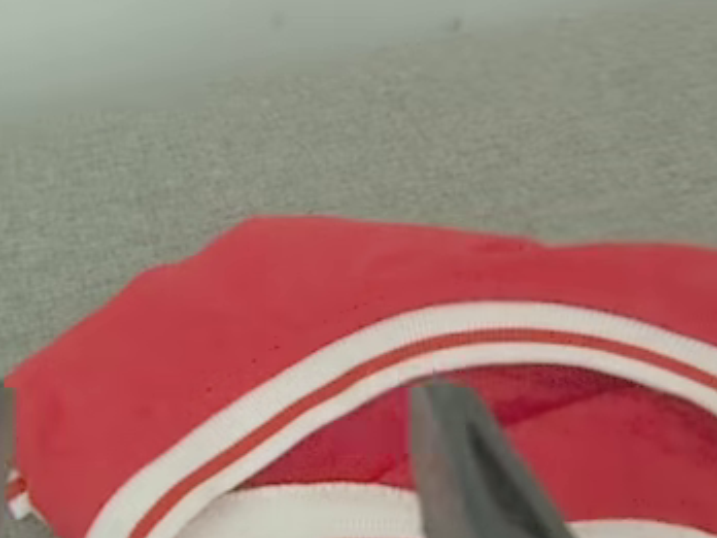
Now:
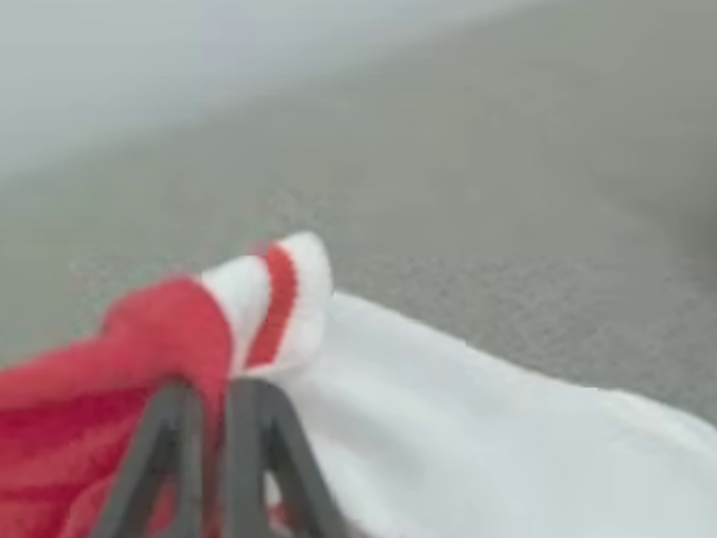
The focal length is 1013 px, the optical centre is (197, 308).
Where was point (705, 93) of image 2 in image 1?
out of view
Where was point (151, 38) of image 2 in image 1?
out of view
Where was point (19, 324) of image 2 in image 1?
out of view
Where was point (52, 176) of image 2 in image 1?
out of view
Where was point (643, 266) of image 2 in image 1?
out of view
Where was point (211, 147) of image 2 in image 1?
out of view
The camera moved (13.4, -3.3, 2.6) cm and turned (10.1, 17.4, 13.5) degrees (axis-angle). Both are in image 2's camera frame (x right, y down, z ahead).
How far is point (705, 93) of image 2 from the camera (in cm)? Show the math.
Match in image 1: out of view, so can't triangulate
Estimated depth ≈ 42.9 cm
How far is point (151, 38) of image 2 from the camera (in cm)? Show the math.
Match in image 1: out of view, so can't triangulate
Estimated depth ≈ 51.3 cm
